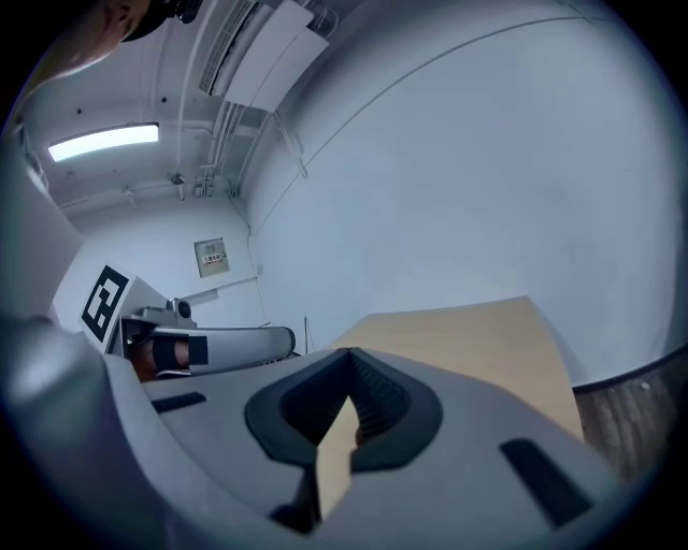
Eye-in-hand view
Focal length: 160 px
**Determine whether the point at (428,287) is positioned farther from the camera than the table @ (473,345). Answer yes or no.**
yes

**Estimate depth: the point at (221,184). In feet, please. Just the number.**
7.2

